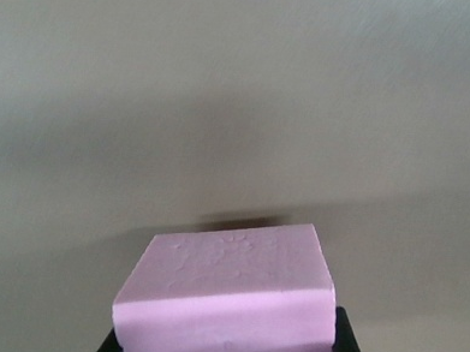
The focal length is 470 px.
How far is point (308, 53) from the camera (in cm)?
19.5
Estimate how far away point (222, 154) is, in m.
0.202
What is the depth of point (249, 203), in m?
0.207
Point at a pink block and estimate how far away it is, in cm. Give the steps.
Location: (222, 315)
Opposite edges: (117, 334), (333, 334)
Apparent size = 333 - 117 = 216 px
Real size ≈ 5.9 cm
Distance from the camera = focal length * real size / apparent size = 470 * 5.9 / 216 = 12.8 cm
